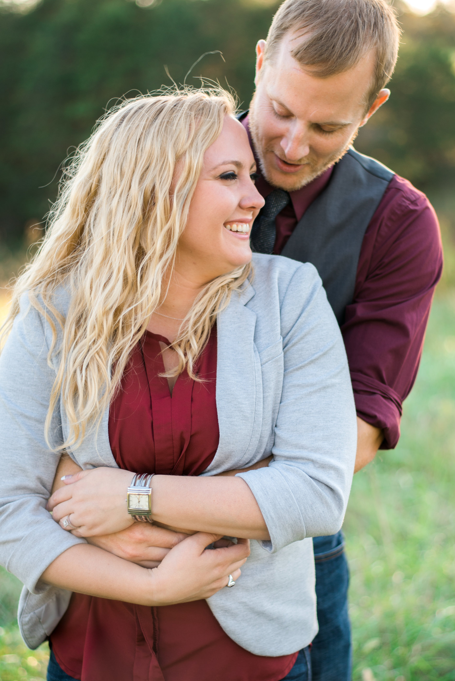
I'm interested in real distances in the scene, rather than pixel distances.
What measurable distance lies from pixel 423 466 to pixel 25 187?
1946 centimetres

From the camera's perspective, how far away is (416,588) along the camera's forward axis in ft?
10.4

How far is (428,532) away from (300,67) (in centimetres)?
286

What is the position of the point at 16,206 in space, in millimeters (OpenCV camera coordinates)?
(-6549, -4128, 22211)

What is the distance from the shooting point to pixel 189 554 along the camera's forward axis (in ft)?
4.66

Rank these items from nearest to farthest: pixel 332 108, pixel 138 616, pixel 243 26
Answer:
pixel 138 616 → pixel 332 108 → pixel 243 26

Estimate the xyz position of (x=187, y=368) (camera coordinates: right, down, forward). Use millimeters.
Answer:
(-88, 62, 1533)

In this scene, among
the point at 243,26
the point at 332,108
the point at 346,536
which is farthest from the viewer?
the point at 243,26

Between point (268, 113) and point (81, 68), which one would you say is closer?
point (268, 113)

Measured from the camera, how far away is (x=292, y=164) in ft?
6.16

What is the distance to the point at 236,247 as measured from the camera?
1.64 m

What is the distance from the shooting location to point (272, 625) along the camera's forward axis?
150 cm

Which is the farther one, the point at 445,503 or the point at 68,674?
the point at 445,503

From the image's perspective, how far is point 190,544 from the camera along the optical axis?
1.44m

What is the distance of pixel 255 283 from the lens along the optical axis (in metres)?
1.68

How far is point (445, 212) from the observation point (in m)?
17.7

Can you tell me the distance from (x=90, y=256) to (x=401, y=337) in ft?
2.64

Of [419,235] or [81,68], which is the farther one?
[81,68]

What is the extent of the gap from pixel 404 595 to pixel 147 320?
2.19m

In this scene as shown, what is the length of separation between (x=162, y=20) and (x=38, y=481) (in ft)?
67.2

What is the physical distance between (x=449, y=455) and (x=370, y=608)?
7.05ft

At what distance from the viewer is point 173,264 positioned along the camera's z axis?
5.49 feet

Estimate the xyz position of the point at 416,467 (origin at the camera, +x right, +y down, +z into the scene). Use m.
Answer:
(1.36, 0.92, 4.89)
